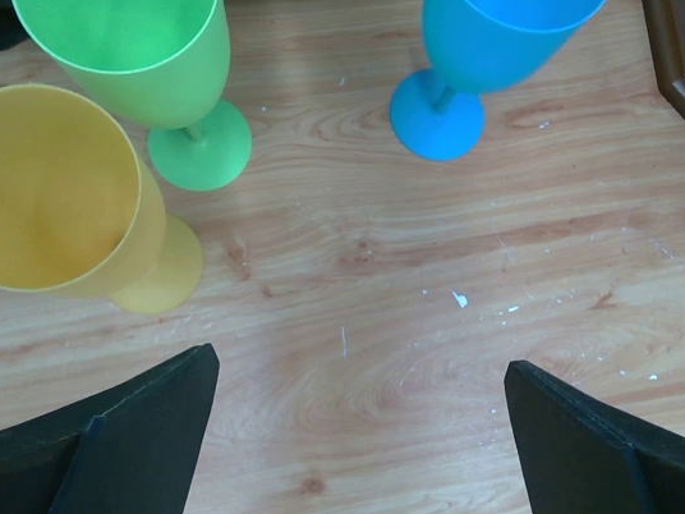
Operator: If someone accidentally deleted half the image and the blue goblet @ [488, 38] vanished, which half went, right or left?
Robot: right
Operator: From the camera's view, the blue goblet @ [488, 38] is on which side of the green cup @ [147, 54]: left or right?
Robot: right
